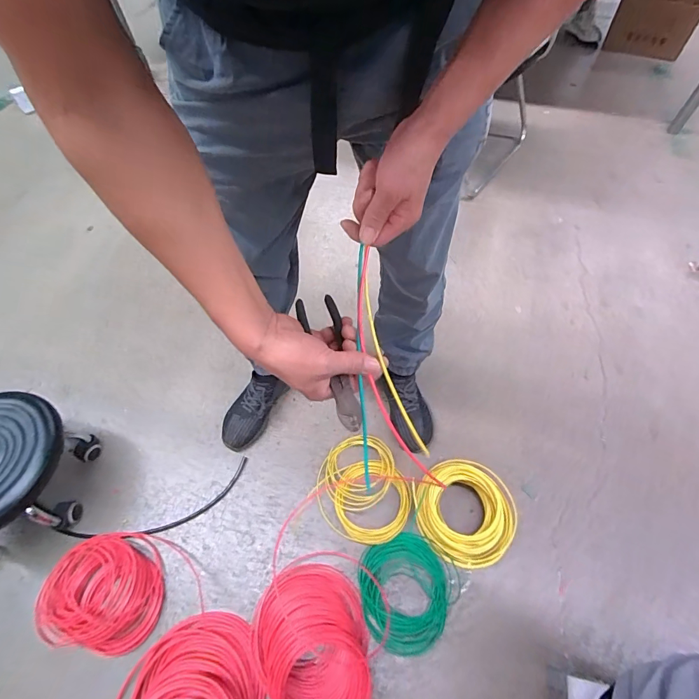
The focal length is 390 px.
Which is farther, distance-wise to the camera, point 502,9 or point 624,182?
point 624,182

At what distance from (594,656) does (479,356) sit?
684 millimetres

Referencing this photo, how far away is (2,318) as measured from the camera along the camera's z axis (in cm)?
115.9

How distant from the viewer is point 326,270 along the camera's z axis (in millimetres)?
1332

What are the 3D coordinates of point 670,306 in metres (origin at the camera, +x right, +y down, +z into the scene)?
(0.974, -0.132, 1.196)

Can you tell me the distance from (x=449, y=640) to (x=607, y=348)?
85.4cm

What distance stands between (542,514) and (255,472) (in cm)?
68.5

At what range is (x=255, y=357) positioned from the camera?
1.236 feet

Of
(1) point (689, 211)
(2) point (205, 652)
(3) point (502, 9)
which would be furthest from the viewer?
(1) point (689, 211)

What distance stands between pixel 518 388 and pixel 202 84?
99.1 cm

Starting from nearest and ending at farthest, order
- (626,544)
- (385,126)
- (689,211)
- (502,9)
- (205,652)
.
(502,9), (385,126), (205,652), (626,544), (689,211)

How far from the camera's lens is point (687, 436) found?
986 millimetres

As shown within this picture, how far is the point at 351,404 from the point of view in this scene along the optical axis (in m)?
0.424

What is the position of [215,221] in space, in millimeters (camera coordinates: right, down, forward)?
(-122, -117, 342)

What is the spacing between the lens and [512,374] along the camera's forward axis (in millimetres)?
1101

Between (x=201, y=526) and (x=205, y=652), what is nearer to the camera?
(x=205, y=652)

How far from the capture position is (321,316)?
1.257 metres

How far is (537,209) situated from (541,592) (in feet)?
4.084

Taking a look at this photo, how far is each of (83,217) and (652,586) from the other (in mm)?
2018

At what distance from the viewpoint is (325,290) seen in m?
1.308

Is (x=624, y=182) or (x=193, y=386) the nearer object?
(x=193, y=386)

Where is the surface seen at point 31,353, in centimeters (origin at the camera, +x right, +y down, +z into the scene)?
(-94.8, 1.2, 113.1)

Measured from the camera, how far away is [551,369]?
1099mm
